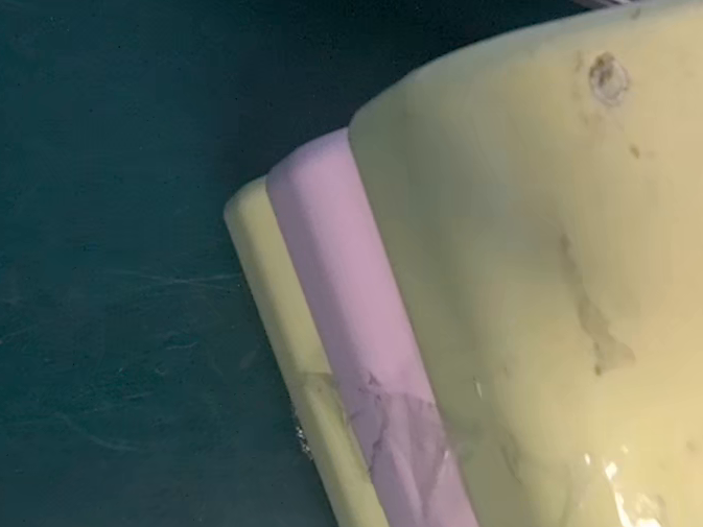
**Question:** please estimate depth for the surface at (593, 390)
**Answer:** 128 mm

**Question:** How much distance separates the camera from the surface at (64, 305)?
**Answer:** 318 mm

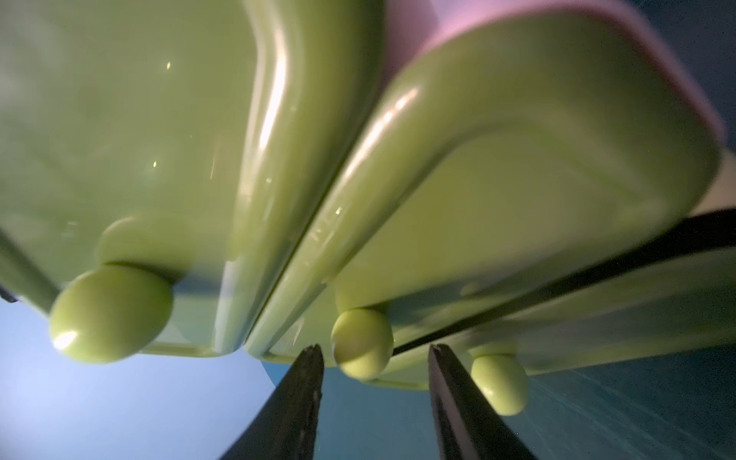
**Question:** please estimate depth for the surface at (561, 362)
**Answer:** 120 mm

**Question:** How much distance separates the camera from the surface at (532, 191)?
**Answer:** 48 mm

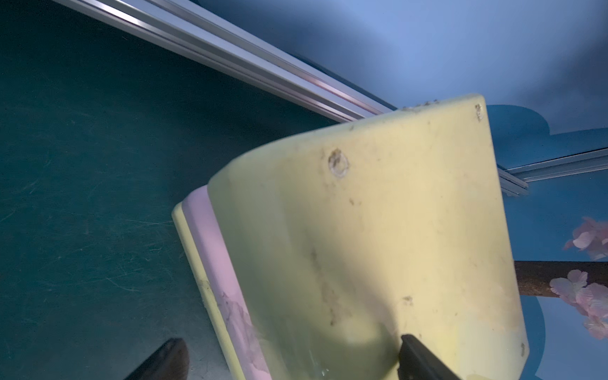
**Question:** please estimate depth for the surface at (58, 79)
**Answer:** 215 mm

**Question:** How much distance separates the camera from the surface at (351, 316)?
**Answer:** 86 mm

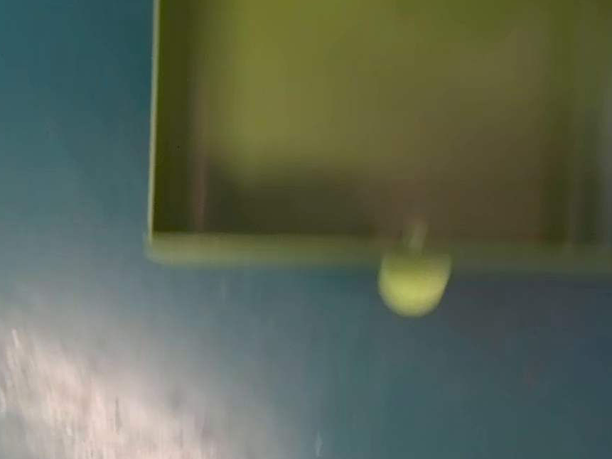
**Question:** please estimate depth for the surface at (590, 45)
**Answer:** 242 mm

**Question:** How much distance separates the camera from the surface at (338, 133)?
**Answer:** 222 mm

